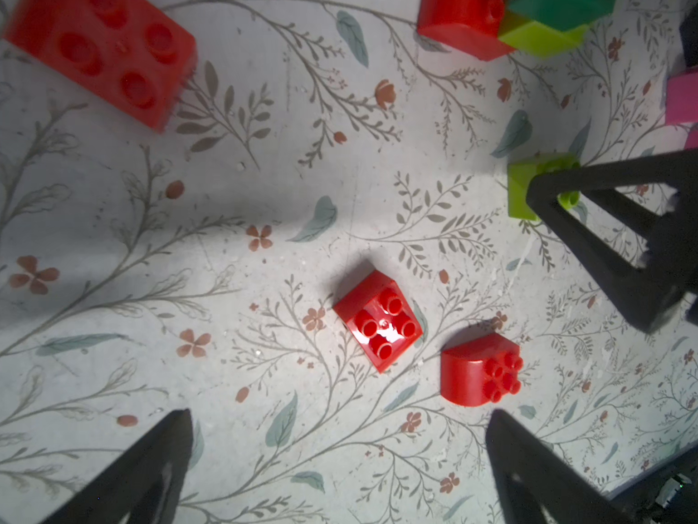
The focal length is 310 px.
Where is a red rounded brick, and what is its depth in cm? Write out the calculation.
Location: (477, 371)
Edge pixels: (440, 383), (523, 359)
Apparent span = √((523 - 440)² + (383 - 359)²) = 86 px
Real span ≈ 5.4 cm
Distance from the camera = focal length × real span / apparent span = 310 × 5.4 / 86 = 19.5 cm
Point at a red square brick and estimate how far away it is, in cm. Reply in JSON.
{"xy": [378, 327], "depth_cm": 14.8}
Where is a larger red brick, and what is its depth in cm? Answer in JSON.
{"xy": [103, 50], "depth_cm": 9.2}
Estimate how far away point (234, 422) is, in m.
0.156
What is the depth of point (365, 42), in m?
0.140
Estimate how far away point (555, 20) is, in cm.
12.2
